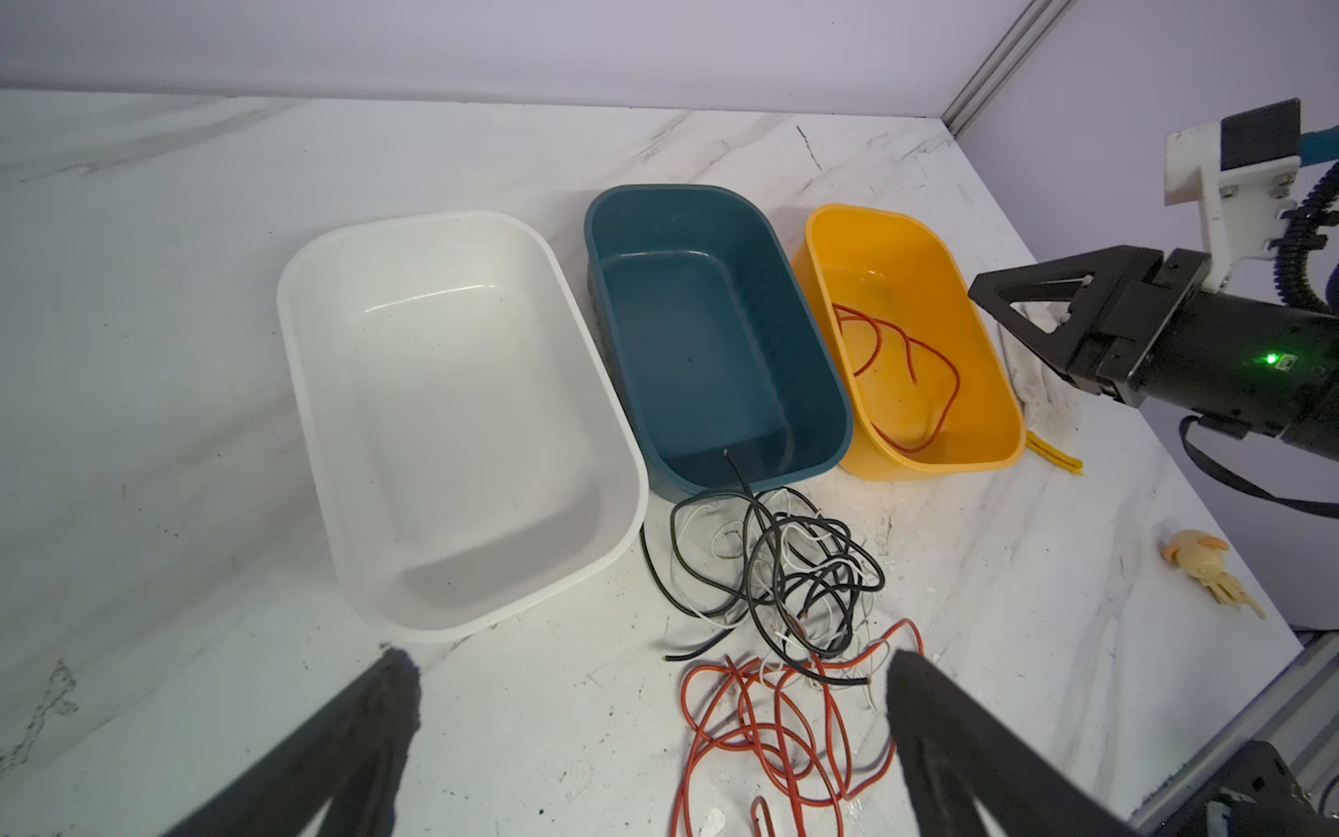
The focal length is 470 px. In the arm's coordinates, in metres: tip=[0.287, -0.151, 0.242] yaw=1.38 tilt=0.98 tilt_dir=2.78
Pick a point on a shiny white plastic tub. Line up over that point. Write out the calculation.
Shiny white plastic tub: at (481, 472)
Spot straight below the gripper: (559, 684)
Gap right in the picture ≈ -0.064 m
Gap up in the picture ≈ 0.119 m
Picture right, in the arm's axes = (cos(yaw), sin(yaw)) = (cos(1.38), sin(1.38)) = (0.190, 0.982)
Picture up, in the arm's axes = (-sin(yaw), cos(yaw)) = (-0.982, 0.190)
Move = gap right * picture right + gap up * picture up = -0.064 * (0.190, 0.982) + 0.119 * (-0.982, 0.190) = (-0.129, -0.040) m
Goal = tip + move = (0.287, -0.151) + (-0.129, -0.040) = (0.158, -0.191) m
Length of the move = sqrt((-0.129)^2 + (-0.040)^2) = 0.135 m
Already lined up (within 0.02 m)? 0.135 >= 0.02, so no
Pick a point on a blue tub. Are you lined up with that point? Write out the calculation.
Blue tub: at (722, 373)
Spot straight below the gripper: (559, 684)
Gap right in the picture ≈ 0.117 m
Gap up in the picture ≈ 0.218 m
Picture right, in the arm's axes = (cos(yaw), sin(yaw)) = (cos(1.38), sin(1.38)) = (0.190, 0.982)
Picture up, in the arm's axes = (-sin(yaw), cos(yaw)) = (-0.982, 0.190)
Move = gap right * picture right + gap up * picture up = 0.117 * (0.190, 0.982) + 0.218 * (-0.982, 0.190) = (-0.192, 0.156) m
Goal = tip + move = (0.287, -0.151) + (-0.192, 0.156) = (0.095, 0.005) m
Length of the move = sqrt((-0.192)^2 + 0.156^2) = 0.247 m
Lined up (within 0.02 m)? 0.247 >= 0.02, so no
